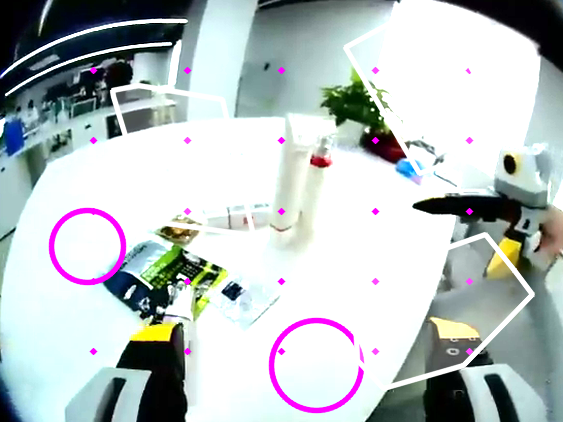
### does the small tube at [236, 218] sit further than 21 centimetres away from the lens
Yes.

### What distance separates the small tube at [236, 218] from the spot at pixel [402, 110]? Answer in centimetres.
~229.2 centimetres.

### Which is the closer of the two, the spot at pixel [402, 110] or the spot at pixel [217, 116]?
The spot at pixel [402, 110].

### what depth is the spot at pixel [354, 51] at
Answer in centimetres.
~193.8 centimetres.

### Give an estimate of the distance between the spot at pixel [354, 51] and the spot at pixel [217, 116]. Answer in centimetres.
~190.5 centimetres.

